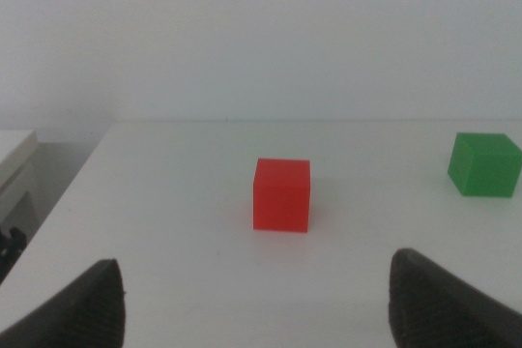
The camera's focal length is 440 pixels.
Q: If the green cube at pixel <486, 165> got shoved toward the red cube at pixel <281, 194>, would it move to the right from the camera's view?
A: no
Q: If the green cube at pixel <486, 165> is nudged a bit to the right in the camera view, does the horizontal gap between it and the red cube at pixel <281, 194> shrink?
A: no
